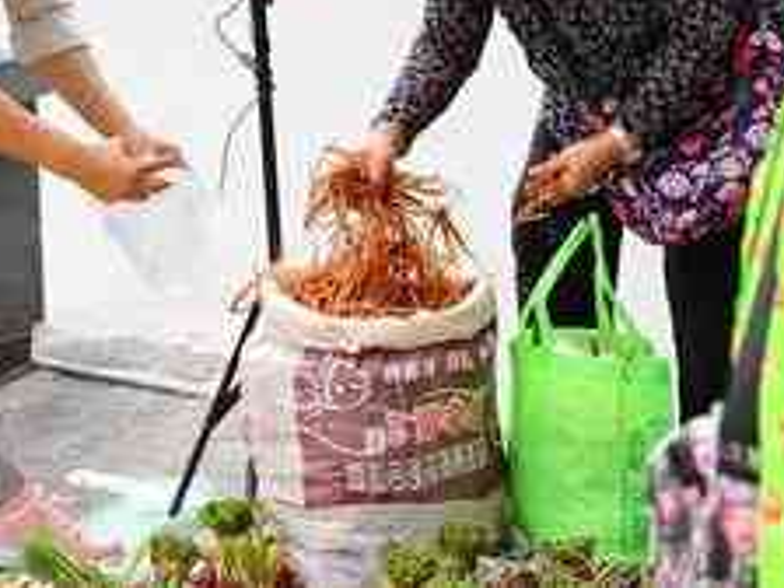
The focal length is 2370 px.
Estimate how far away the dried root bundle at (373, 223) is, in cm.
374.0
